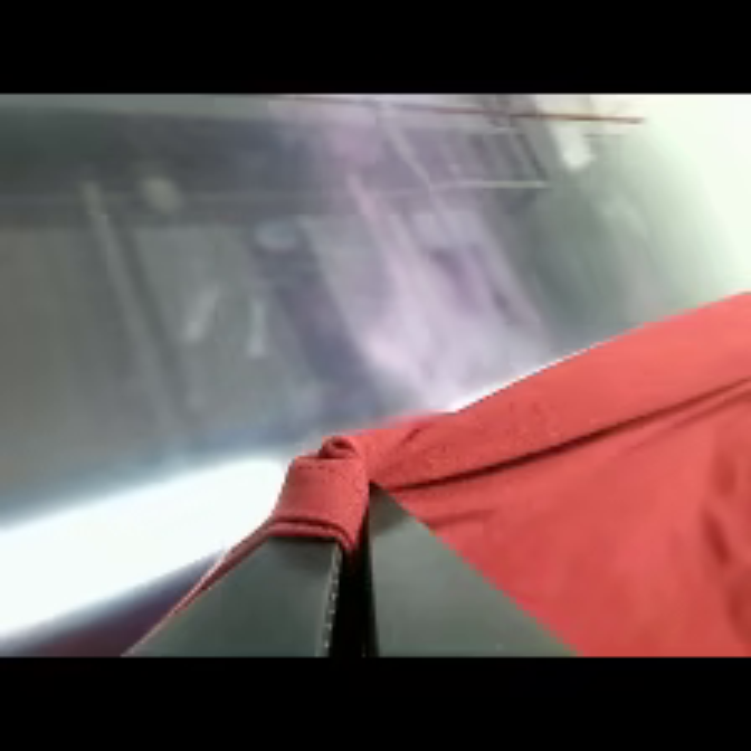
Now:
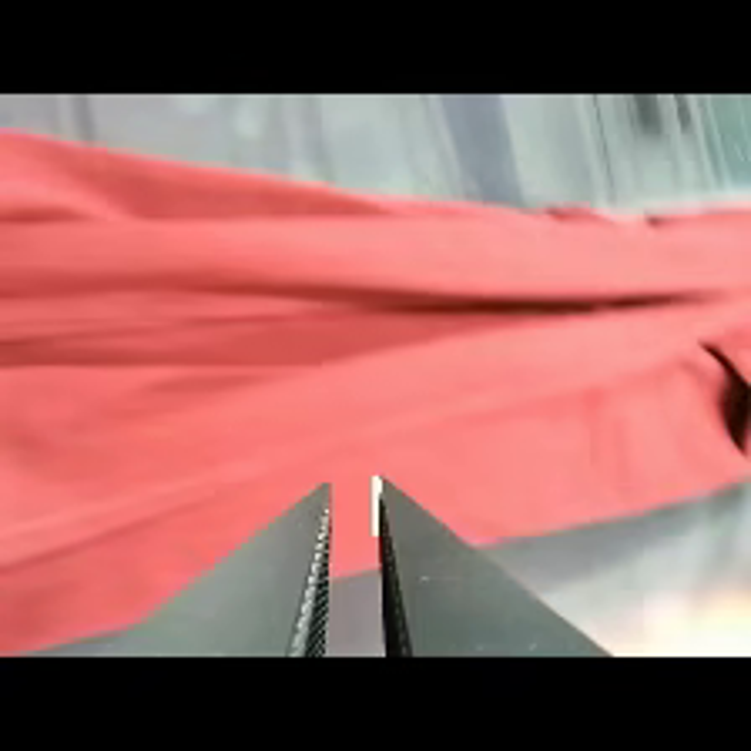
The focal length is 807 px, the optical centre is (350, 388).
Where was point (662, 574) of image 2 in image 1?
out of view
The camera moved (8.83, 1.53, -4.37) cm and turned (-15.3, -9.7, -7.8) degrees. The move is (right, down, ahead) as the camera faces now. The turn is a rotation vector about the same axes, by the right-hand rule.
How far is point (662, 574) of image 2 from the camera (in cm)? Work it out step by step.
Same point in image 1: out of view, so can't triangulate
Estimated depth ~ 43.9 cm
